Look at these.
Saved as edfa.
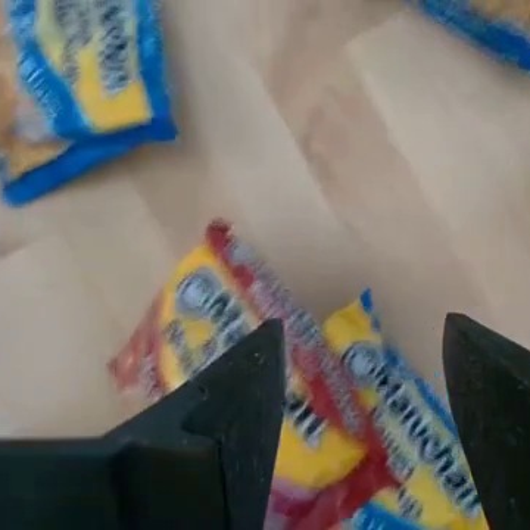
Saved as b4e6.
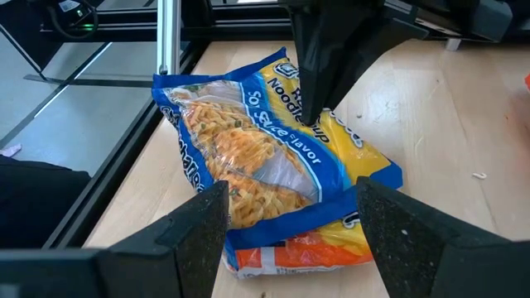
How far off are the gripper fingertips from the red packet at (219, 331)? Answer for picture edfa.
113 mm
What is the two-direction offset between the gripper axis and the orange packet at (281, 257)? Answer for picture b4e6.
left by 2 mm, down by 48 mm
